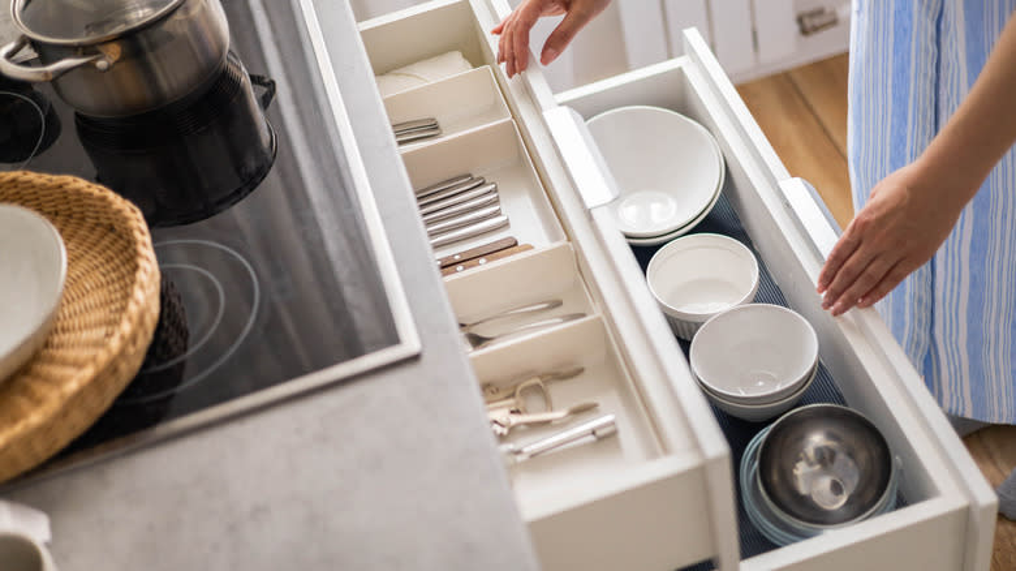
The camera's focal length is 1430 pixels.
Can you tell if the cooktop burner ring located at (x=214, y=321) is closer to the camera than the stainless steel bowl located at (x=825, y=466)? yes
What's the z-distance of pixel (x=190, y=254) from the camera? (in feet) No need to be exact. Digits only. 5
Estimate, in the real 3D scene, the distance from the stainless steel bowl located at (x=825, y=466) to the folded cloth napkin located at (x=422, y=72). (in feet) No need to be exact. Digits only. 3
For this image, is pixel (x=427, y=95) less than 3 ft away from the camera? no
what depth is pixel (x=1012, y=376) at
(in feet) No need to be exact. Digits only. 7
